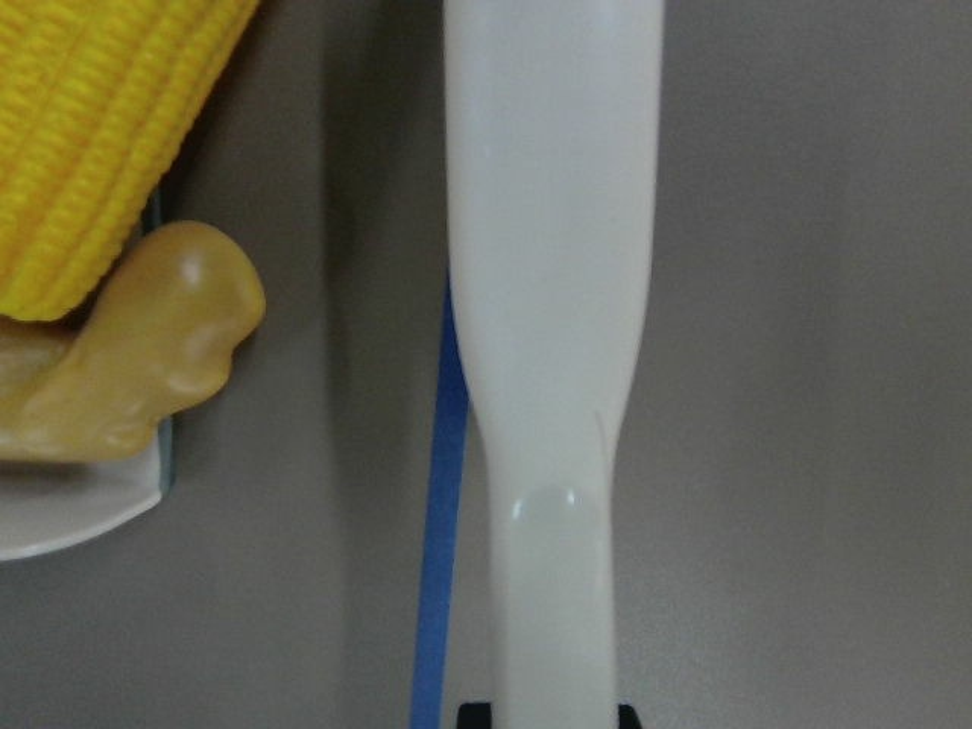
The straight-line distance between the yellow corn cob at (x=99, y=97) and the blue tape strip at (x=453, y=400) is 0.119 m.
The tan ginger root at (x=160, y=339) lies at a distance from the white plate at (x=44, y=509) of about 0.066 m.
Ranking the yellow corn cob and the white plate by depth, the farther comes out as the white plate.
